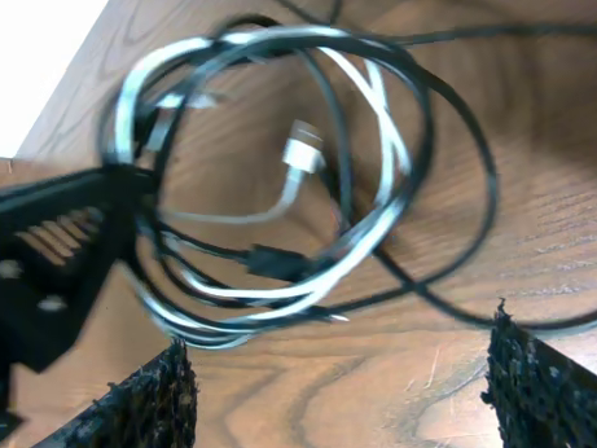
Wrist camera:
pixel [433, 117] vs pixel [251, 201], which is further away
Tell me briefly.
For pixel [433, 117] versus pixel [251, 201], the deeper object is pixel [251, 201].
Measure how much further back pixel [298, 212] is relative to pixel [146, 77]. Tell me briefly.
The front-to-back separation from pixel [146, 77] back to pixel [298, 212] is 13.4cm.
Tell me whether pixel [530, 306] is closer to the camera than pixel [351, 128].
Yes
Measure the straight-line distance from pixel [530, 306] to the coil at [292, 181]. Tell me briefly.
From pixel [530, 306] to the coil at [292, 181] it is 18.2cm.
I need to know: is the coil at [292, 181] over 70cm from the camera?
No
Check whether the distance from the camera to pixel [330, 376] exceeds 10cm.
Yes
